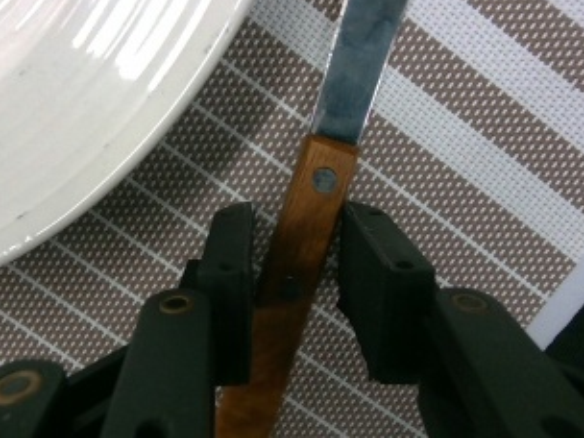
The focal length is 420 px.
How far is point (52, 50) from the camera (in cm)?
8.6
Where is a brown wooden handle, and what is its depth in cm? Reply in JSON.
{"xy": [327, 164], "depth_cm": 8.7}
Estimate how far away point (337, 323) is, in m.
0.116
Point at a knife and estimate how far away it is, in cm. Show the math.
Location: (306, 256)
Opposite edges: (285, 197), (338, 214)
Span in pixels = √((338 - 285)² + (214 - 197)²) = 56 px
True span ≈ 1.2 cm
Distance = focal length × true span / span in pixels = 420 × 1.2 / 56 = 9.0 cm
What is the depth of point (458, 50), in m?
0.104
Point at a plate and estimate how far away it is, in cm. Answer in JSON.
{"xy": [33, 75], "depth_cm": 8.5}
